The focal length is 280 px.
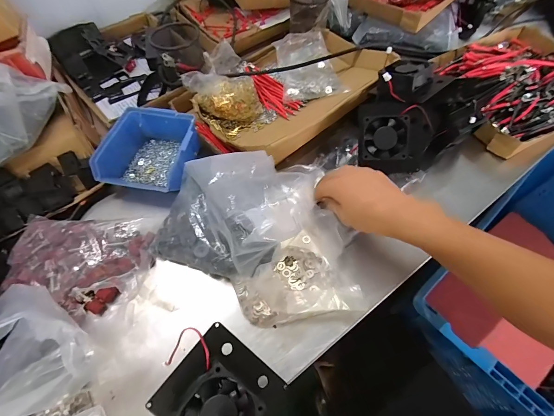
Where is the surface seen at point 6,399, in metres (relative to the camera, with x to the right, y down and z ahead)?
(-0.234, 0.165, 0.245)

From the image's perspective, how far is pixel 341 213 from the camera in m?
0.345

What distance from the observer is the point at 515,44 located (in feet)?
2.021

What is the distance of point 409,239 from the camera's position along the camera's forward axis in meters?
0.319

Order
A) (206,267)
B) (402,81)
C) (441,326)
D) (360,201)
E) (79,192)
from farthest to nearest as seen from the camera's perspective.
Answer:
(441,326) → (79,192) → (402,81) → (206,267) → (360,201)

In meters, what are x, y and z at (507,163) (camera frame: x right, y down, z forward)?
(0.375, -0.073, 0.461)

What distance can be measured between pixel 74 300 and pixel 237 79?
41.7cm

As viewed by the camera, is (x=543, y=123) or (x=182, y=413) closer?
(x=182, y=413)

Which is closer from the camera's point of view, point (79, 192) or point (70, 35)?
point (79, 192)

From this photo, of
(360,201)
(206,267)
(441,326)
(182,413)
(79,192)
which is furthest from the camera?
(441,326)

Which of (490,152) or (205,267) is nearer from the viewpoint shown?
(205,267)

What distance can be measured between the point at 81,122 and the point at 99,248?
0.244m

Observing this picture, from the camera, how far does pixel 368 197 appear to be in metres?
0.328

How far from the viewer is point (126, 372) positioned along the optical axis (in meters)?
0.334

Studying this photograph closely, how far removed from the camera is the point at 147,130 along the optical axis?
0.494m

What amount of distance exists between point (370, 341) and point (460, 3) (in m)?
0.794

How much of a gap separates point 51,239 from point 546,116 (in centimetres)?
77.1

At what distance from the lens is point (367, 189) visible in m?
0.332

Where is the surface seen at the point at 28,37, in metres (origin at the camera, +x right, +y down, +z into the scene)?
(-0.423, -0.289, 0.482)

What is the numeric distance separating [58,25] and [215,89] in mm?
419

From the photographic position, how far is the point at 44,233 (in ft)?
1.272

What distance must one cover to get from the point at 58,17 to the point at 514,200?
4.093ft

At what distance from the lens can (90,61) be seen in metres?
0.632
